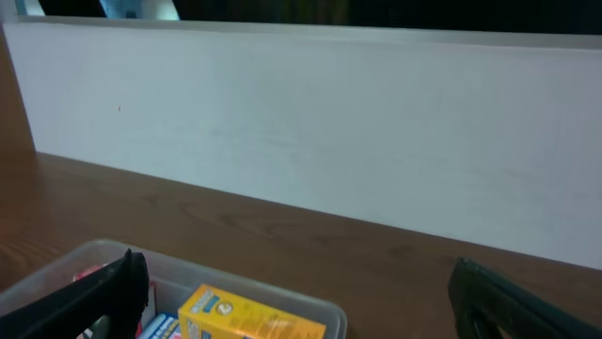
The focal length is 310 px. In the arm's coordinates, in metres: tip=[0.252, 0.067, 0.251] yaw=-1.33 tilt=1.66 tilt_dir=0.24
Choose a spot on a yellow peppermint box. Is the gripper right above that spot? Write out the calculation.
Yellow peppermint box: pixel (218, 314)
Where the gripper would land: below the image
Gap right in the image ≈ -0.076 m
Gap up in the image ≈ 0.149 m
Image right, in the arm's axes = (cos(yaw), sin(yaw)) = (cos(-1.33), sin(-1.33)) = (0.238, -0.971)
Image up, in the arm's axes = (-sin(yaw), cos(yaw)) = (0.971, 0.238)
Move = gap right × image right + gap up × image up = -0.076 × (0.238, -0.971) + 0.149 × (0.971, 0.238) = (0.127, 0.109) m
New position = tip + move = (0.252, 0.067) + (0.127, 0.109) = (0.379, 0.176) m
Length of the move = √(0.127² + 0.109²) = 0.167 m
Lined up (within 0.02 m)? 0.167 ≥ 0.02, so no
